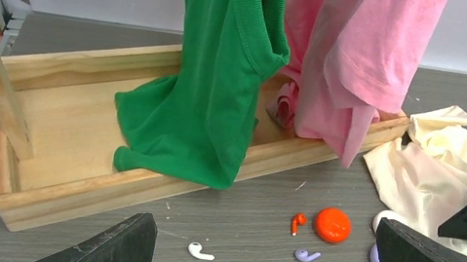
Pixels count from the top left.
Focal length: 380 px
The arm's lateral step to align the jaws with the lilac earbud at (301, 255) is 4.0 centimeters right.
The side-to-side move that centers the gripper on the white earbud at (195, 248) is 8.5 centimeters left.
Measured along the approach axis, the fingertips are short of the lilac earbud at (301, 255) by 14.5 centimeters.
